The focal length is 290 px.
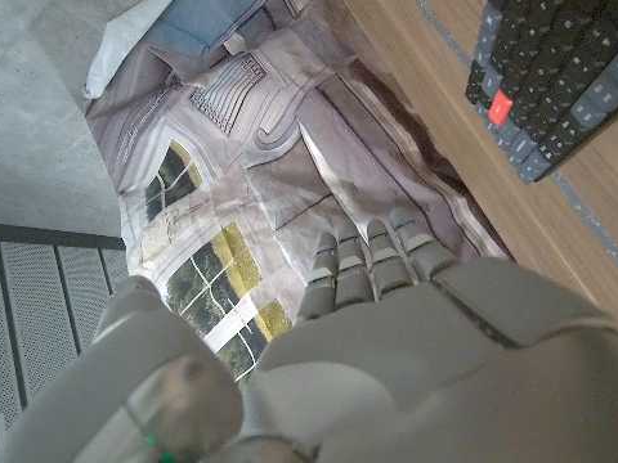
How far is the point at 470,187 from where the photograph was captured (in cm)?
50.6

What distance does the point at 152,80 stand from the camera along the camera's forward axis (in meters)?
0.928

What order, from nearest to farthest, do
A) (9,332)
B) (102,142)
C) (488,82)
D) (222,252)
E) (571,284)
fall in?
(488,82) → (571,284) → (222,252) → (102,142) → (9,332)

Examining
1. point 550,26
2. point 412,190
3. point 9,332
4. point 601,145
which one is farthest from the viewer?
point 9,332

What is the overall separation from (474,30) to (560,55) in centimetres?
12.9

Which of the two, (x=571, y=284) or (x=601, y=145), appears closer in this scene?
(x=601, y=145)

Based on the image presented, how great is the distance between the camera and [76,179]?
125.6 centimetres

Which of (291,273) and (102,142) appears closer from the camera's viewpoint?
(291,273)

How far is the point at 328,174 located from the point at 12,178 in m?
1.236

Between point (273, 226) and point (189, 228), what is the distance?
214 mm

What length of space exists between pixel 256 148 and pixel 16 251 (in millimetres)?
1265

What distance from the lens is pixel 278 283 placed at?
581 mm

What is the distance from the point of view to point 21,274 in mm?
1263

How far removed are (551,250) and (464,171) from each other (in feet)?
0.665

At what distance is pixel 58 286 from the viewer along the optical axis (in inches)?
52.97

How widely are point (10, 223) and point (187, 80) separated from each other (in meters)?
1.114

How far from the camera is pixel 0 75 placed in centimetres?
86.2

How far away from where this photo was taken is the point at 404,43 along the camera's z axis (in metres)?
0.449

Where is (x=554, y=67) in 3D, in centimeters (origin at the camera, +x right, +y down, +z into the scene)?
(15.2, -9.3, 17.1)

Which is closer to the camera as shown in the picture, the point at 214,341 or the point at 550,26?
the point at 550,26

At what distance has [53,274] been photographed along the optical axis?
53.19 inches

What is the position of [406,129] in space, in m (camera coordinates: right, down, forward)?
(0.197, -0.188, 0.571)

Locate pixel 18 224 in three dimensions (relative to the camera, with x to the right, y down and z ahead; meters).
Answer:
(-1.235, -0.026, 1.320)
